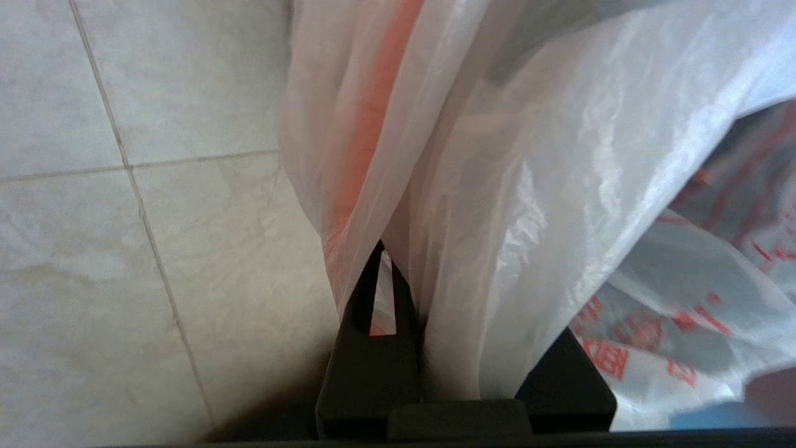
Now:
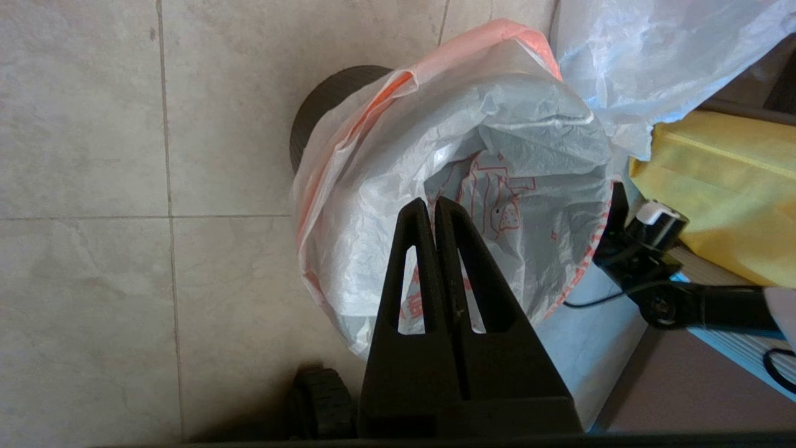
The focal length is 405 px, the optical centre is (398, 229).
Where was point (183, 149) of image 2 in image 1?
[120, 55]
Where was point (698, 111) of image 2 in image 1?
out of view
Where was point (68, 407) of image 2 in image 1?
[62, 417]
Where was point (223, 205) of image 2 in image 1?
[204, 142]
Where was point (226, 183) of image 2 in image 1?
[201, 106]
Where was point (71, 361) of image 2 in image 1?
[47, 369]
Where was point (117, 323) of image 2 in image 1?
[94, 317]
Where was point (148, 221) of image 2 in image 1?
[96, 176]
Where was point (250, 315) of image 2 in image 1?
[270, 285]
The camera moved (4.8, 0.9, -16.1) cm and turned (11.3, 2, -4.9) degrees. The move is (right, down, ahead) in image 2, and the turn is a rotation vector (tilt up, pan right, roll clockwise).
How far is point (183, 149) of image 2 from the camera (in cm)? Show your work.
Match in image 1: (120, 55)
Lens distortion: small
Without the rotation = (120, 55) rotated by (-11.3, -2, 4.9) degrees = (130, 118)
Shift in x = 130 − 183 = -53 px
Pixels from centre = 130 − 398 = -268 px
Depth = (focal length × move right − pixels from centre × move ahead) ÷ shift = (405 × 4.8 − (-268) × (-16.1)) ÷ (-53) = (1944 − 4314.8) ÷ (-53) = -2370.8 ÷ (-53) = 44.7 cm
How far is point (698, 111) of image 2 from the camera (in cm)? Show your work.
Match in image 1: out of view, so can't triangulate
Estimated depth ≈ 65.3 cm
